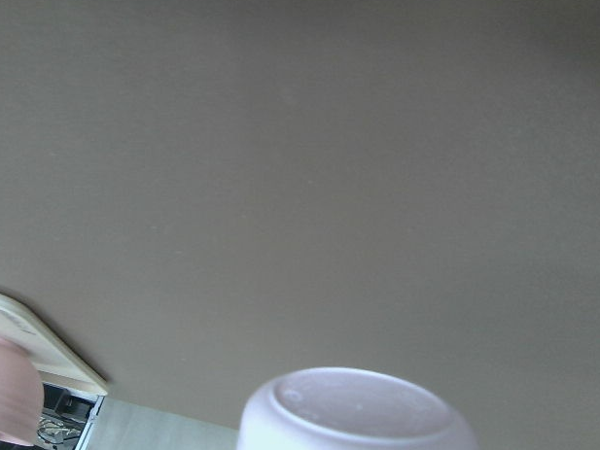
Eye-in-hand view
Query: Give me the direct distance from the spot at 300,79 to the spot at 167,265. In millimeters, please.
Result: ~180 millimeters
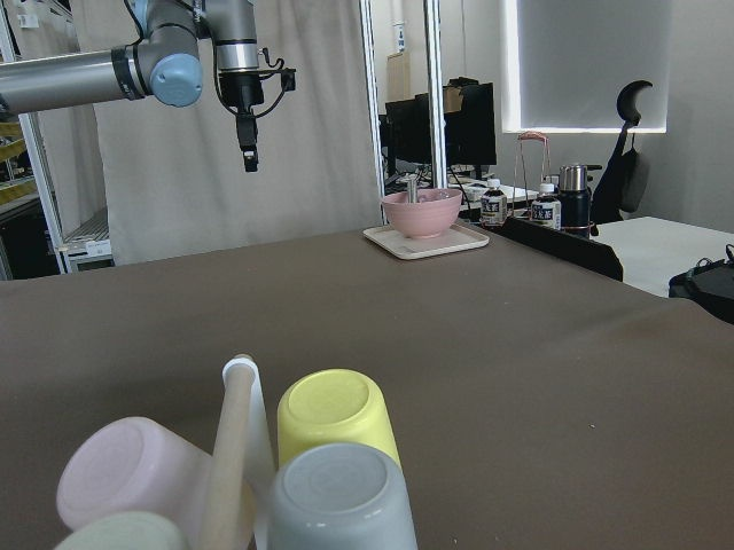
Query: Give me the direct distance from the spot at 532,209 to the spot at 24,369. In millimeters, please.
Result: ~1015 millimeters
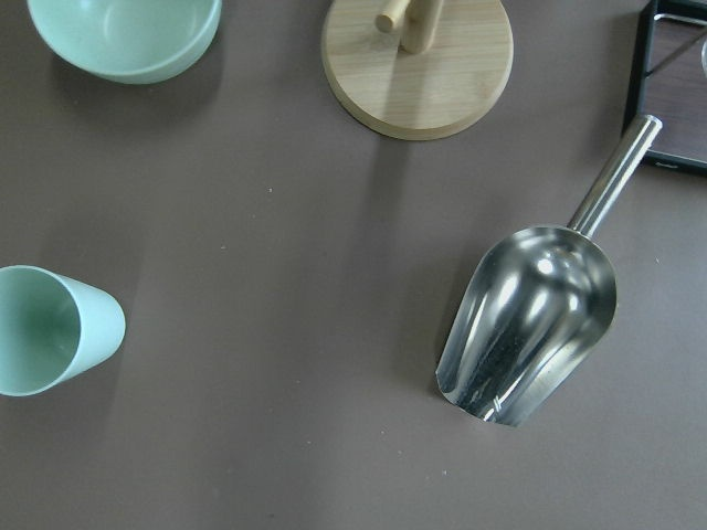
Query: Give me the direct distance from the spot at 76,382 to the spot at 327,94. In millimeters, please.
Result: ~290 millimeters
